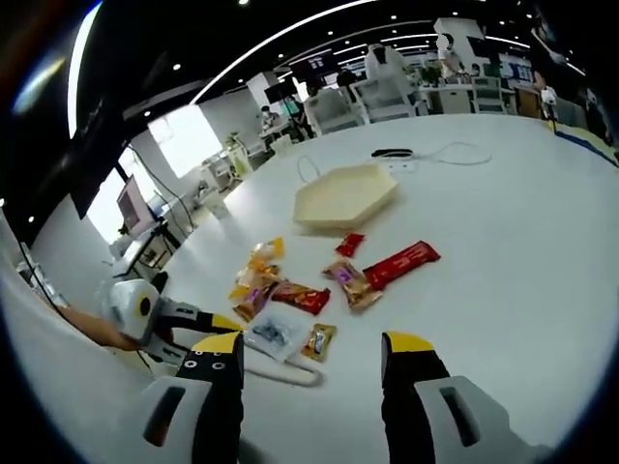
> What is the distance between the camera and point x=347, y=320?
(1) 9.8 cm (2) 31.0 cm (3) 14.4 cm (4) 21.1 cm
(4)
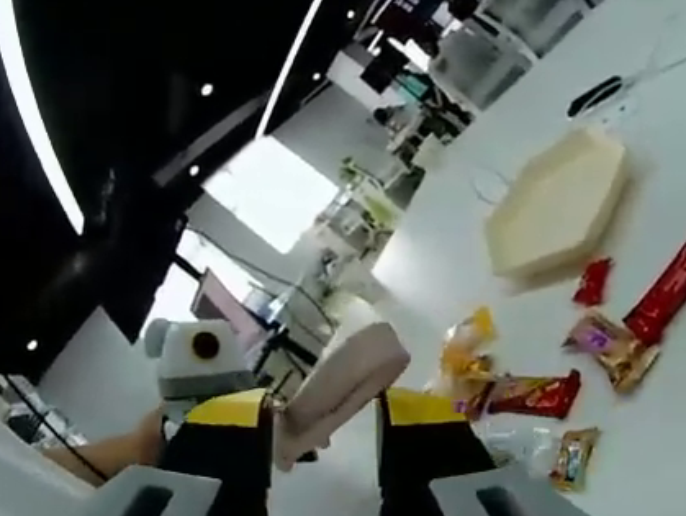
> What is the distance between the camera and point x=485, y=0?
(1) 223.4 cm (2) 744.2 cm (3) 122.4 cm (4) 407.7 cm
(3)
